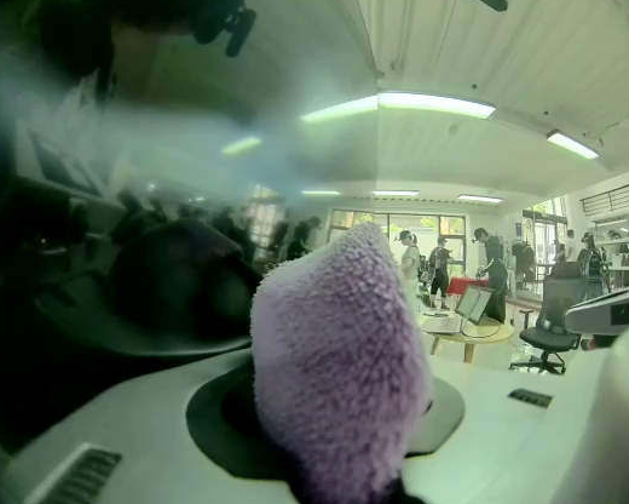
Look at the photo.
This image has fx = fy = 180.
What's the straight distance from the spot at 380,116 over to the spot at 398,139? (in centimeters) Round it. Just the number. 64
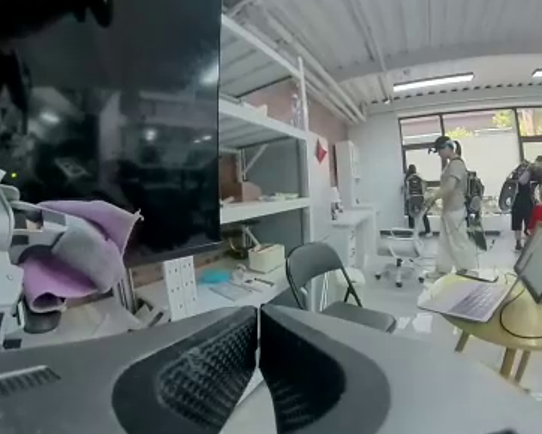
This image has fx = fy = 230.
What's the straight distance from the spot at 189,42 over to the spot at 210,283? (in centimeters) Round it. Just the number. 121
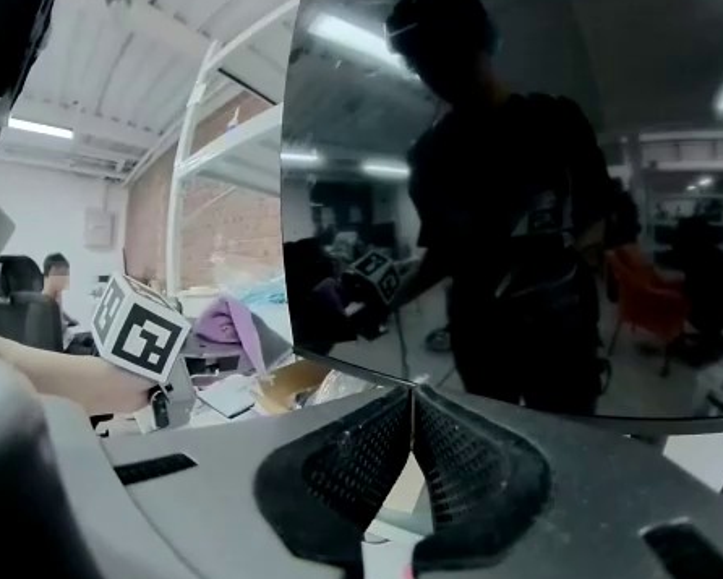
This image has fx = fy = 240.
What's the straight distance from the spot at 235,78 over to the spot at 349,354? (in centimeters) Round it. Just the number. 113
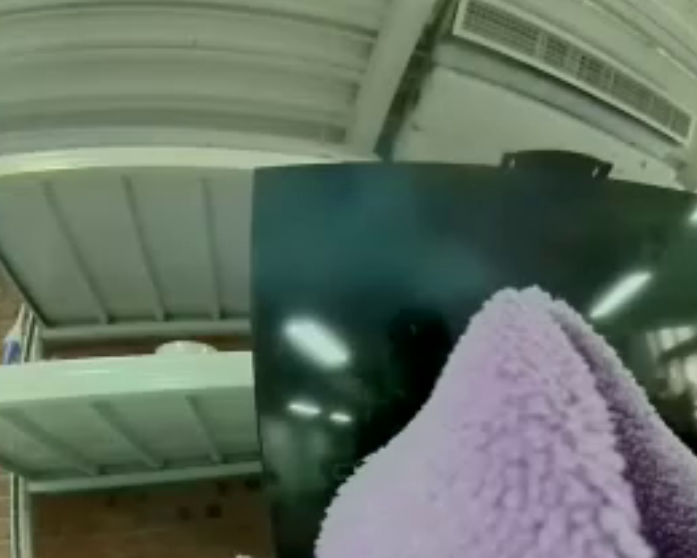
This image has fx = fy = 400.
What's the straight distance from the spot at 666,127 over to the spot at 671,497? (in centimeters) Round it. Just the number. 225
